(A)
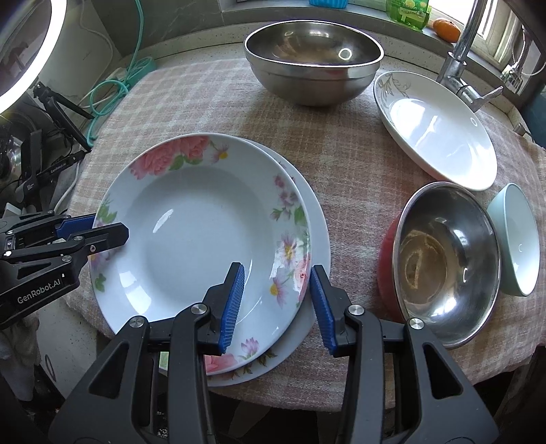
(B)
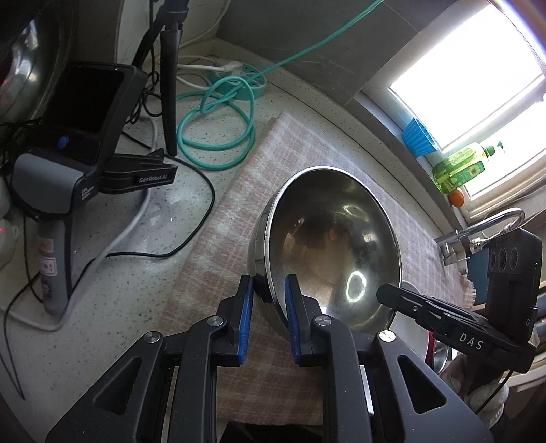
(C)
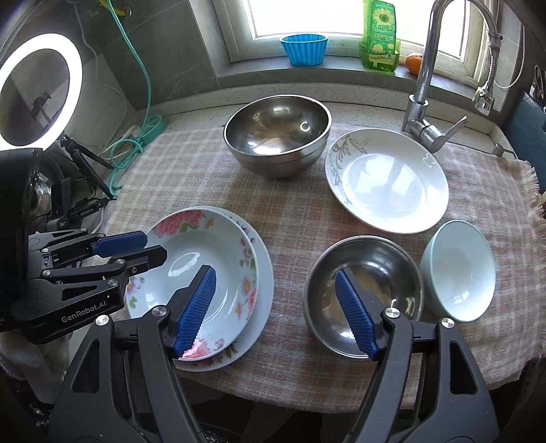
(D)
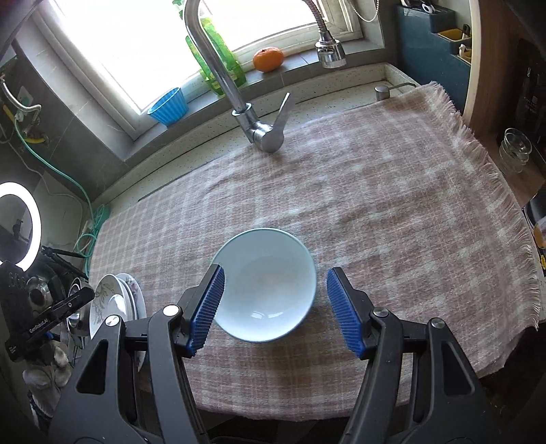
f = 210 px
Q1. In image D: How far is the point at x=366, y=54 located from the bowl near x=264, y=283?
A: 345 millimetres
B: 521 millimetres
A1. B: 521 millimetres

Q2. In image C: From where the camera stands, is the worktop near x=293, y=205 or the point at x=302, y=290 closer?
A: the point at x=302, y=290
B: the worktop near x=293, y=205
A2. A: the point at x=302, y=290

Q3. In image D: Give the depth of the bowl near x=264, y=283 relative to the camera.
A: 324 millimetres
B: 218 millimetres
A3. B: 218 millimetres

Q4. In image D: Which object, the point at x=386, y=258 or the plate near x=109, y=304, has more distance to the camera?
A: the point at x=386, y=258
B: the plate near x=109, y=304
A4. B: the plate near x=109, y=304

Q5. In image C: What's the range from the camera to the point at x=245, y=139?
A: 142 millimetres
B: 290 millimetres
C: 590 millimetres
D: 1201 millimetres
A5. B: 290 millimetres

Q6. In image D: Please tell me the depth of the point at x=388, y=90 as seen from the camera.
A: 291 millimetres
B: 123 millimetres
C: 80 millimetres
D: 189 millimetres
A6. A: 291 millimetres

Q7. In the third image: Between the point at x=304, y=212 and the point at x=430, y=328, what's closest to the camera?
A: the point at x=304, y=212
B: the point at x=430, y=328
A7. B: the point at x=430, y=328

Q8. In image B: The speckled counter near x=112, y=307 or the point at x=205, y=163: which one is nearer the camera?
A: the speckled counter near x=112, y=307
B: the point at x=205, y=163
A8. A: the speckled counter near x=112, y=307

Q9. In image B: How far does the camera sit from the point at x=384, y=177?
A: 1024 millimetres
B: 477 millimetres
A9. B: 477 millimetres

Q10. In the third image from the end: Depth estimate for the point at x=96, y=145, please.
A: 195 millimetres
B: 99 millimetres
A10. B: 99 millimetres

